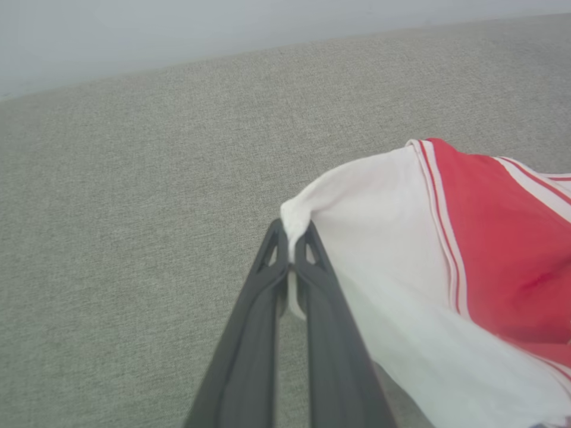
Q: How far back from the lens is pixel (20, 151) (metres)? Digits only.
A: 0.268
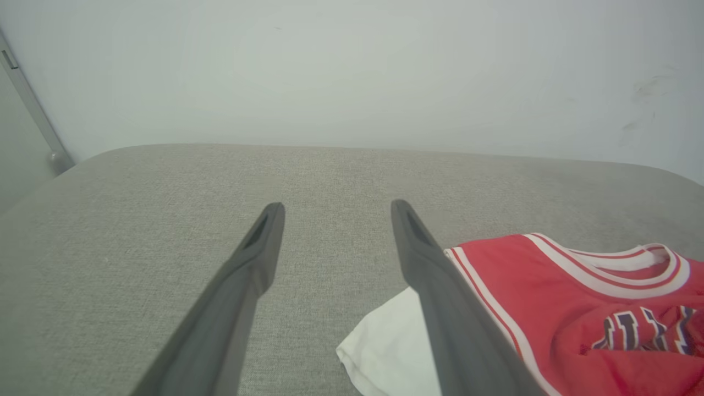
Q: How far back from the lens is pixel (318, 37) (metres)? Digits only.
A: 0.517
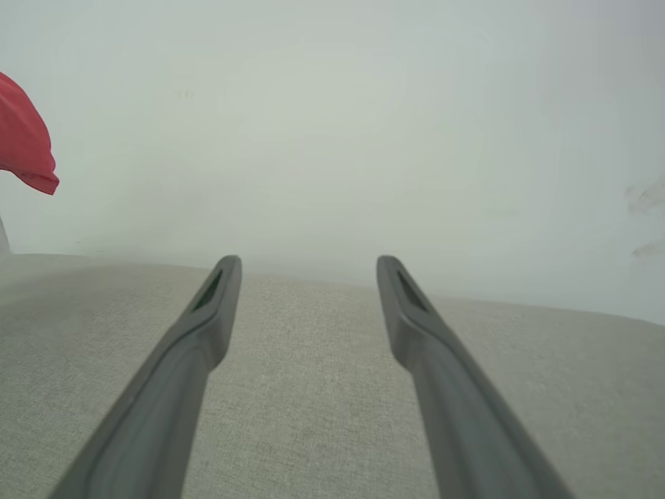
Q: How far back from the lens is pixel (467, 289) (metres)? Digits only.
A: 0.629
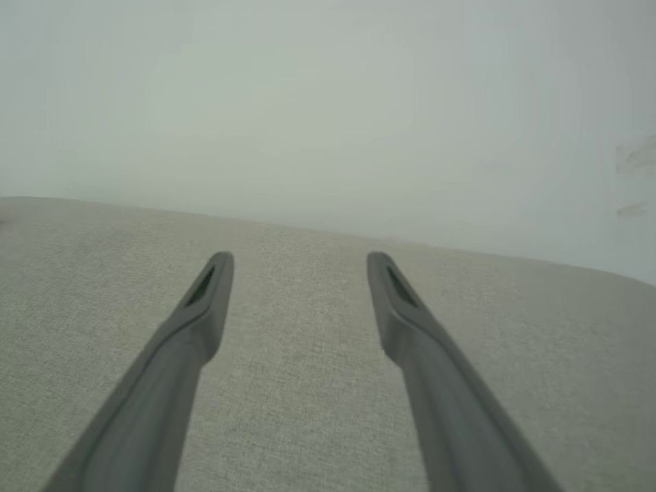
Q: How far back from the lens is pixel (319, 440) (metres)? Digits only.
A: 0.216
